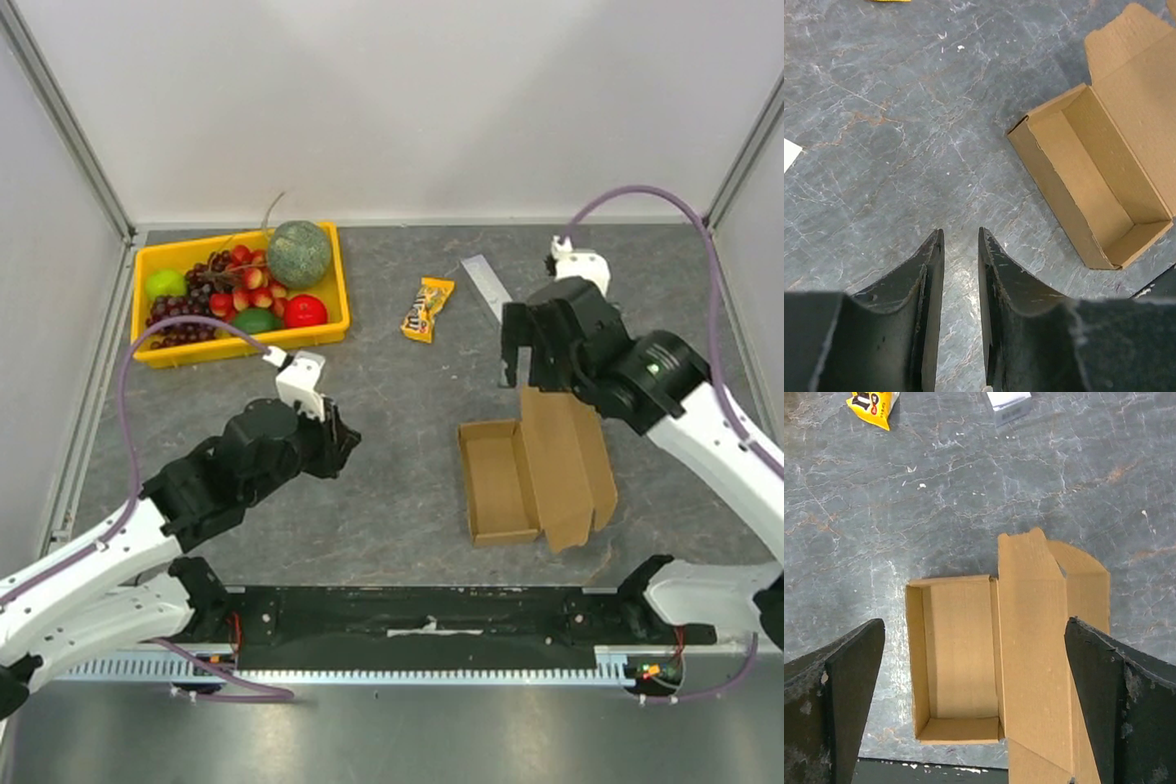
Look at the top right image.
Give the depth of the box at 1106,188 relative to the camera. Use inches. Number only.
15.7
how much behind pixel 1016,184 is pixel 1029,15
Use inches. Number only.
2.3
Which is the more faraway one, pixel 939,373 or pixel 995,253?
pixel 939,373
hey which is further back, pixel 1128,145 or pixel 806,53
pixel 1128,145
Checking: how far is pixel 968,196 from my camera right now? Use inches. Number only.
13.4
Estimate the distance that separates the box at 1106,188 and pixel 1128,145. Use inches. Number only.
2.4
